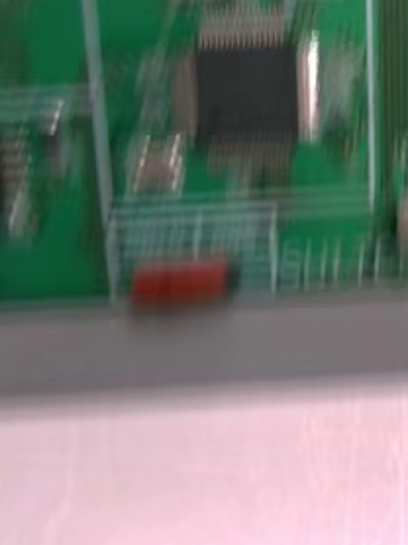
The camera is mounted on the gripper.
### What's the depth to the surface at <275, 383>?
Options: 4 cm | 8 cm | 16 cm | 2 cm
8 cm

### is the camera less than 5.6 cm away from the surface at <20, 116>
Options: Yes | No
No

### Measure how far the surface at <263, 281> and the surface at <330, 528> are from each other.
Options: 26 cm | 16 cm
16 cm

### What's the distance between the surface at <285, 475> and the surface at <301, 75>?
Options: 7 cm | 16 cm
16 cm

